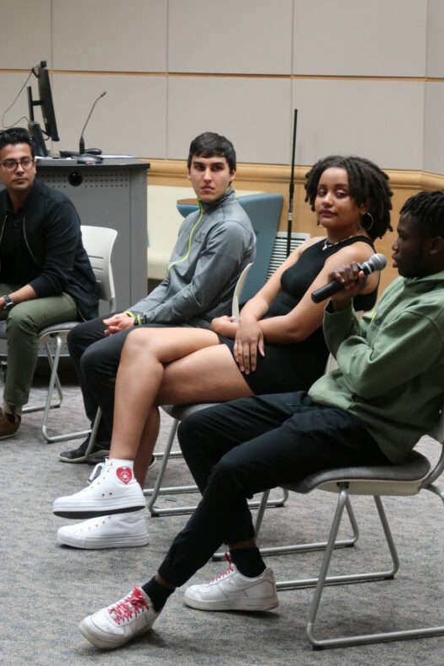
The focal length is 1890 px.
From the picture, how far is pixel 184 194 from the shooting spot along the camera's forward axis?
12378 mm

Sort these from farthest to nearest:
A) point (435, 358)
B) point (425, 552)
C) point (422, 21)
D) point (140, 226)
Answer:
1. point (422, 21)
2. point (140, 226)
3. point (425, 552)
4. point (435, 358)

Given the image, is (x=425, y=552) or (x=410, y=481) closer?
(x=410, y=481)

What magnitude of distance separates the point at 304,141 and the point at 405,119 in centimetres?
78

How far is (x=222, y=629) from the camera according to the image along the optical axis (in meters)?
4.75

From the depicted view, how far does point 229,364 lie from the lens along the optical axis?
5502 millimetres

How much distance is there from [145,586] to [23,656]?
334mm

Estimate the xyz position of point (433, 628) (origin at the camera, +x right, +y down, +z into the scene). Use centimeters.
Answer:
(53, 73, 471)

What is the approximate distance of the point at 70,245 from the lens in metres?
7.68

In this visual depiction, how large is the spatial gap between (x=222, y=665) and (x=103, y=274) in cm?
372

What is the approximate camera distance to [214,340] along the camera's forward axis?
230 inches

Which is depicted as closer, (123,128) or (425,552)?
(425,552)

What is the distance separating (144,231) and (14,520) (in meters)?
3.75

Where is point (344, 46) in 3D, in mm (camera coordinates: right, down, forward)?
(758, -1771, 11684)

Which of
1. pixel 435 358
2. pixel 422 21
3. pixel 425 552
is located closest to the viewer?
pixel 435 358

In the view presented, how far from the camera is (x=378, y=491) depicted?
4579mm

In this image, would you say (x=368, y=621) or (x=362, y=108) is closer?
(x=368, y=621)

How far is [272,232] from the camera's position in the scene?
475 inches

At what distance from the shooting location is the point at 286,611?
4950mm

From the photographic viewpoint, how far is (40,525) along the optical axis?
5939mm

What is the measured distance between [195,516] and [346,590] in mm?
872

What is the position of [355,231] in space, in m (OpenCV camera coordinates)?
(0.39, -0.30, 5.48)

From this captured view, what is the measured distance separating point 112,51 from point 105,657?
8729mm
